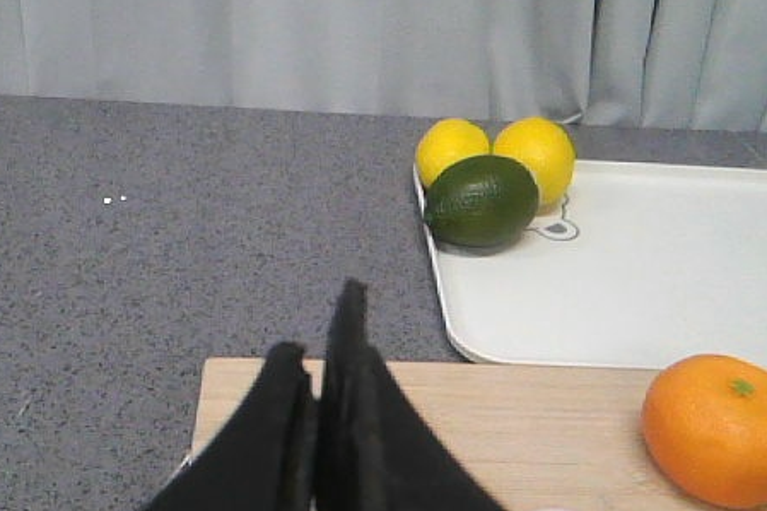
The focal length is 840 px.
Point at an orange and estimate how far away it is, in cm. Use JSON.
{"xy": [725, 422], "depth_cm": 39.0}
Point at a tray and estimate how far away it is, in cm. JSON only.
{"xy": [660, 262], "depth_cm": 61.0}
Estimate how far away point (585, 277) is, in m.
0.587
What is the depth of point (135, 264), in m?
0.566
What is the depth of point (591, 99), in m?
0.809
